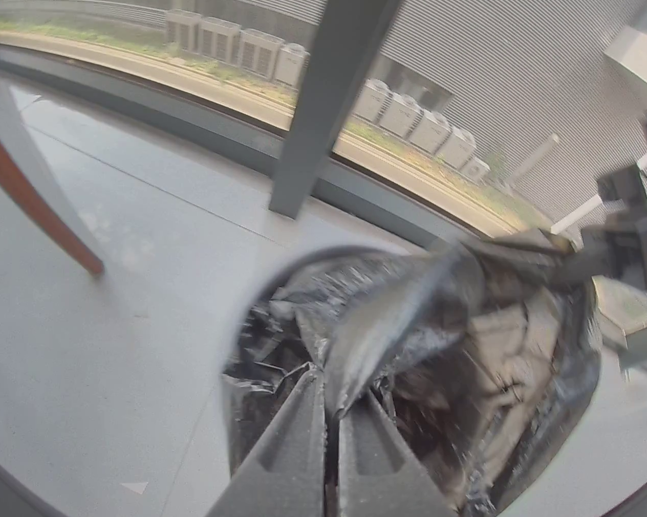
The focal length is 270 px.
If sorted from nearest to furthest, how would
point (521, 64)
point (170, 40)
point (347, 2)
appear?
point (347, 2)
point (521, 64)
point (170, 40)

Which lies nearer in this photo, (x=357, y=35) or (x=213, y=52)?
(x=357, y=35)

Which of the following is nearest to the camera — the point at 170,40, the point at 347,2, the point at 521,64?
the point at 347,2

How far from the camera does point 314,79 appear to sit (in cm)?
26.7

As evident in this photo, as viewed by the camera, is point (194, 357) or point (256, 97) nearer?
point (194, 357)

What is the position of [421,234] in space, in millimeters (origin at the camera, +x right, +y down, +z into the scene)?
(208, -49, 545)

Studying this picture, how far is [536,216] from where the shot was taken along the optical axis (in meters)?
0.512

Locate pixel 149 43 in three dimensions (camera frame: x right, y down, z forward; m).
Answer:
(-0.377, -0.454, 0.396)

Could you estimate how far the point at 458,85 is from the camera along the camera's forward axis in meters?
0.355

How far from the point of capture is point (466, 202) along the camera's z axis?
544mm

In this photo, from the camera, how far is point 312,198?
0.538m

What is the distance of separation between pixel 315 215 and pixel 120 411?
18.21 inches

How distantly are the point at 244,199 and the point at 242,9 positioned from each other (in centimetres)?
34.6

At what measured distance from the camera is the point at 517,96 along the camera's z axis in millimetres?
333

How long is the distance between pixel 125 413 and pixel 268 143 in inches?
20.29

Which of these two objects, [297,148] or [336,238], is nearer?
[297,148]

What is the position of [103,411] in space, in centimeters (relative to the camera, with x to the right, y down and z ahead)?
(-29.4, 21.2, 26.6)

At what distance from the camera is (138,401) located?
0.292 metres

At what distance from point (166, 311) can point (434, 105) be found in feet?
1.806

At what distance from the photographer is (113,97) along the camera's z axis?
1.427ft

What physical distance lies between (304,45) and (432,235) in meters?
0.445

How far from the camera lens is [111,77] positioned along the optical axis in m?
0.443

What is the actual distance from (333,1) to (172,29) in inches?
16.26
